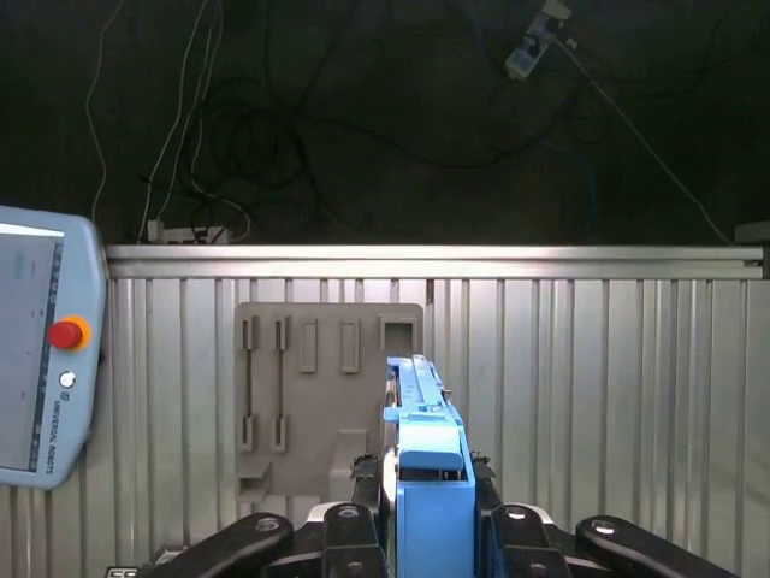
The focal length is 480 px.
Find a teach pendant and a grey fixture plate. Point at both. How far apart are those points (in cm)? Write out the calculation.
Teach pendant: at (42, 349), depth ≈ 50.3 cm
Grey fixture plate: at (314, 399), depth ≈ 53.1 cm
Difference across the image ≈ 29.3 cm
Depth difference = 53.1 - 50.3 = 2.8 cm
Distance = sqrt(difference across the image^2 + depth difference^2) = sqrt(29.3^2 + 2.8^2) = 29.4 cm
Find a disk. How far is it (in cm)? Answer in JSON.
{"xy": [424, 449], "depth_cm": 12.6}
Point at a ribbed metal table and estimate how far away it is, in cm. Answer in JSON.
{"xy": [602, 399], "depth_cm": 54.0}
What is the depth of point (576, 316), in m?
0.54
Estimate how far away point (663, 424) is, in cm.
54.1
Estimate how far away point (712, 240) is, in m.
1.37
